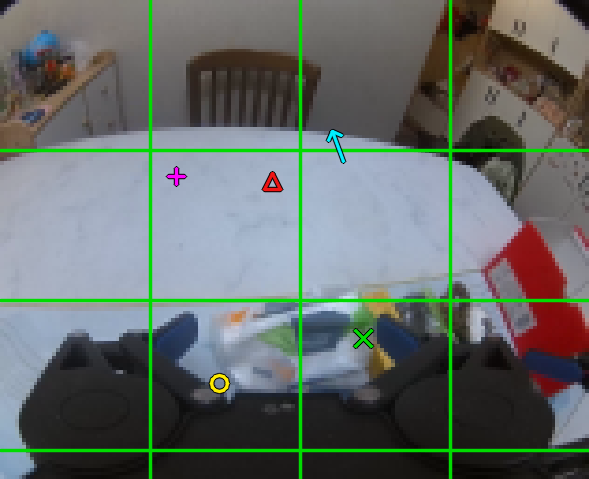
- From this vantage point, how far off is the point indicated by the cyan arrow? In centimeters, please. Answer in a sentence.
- The estimated depth of the point indicated by the cyan arrow from the camera is 117.8 centimetres.
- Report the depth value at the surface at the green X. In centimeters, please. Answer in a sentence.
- The estimated depth of the surface at the green X from the camera is 20.3 centimetres.
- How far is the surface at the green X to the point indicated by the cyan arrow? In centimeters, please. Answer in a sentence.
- The distance of the surface at the green X from the point indicated by the cyan arrow is about 116.6 centimetres.
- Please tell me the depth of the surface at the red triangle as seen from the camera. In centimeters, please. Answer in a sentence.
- The distance from the camera to the surface at the red triangle is 34.3 centimetres.
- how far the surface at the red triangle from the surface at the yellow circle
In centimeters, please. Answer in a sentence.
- The distance of the surface at the red triangle from the surface at the yellow circle is about 24.6 centimetres.
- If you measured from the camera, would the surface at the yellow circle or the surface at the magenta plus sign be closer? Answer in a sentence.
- Comparing the surface at the yellow circle with the surface at the magenta plus sign, the nearer to the camera is the surface at the yellow circle.
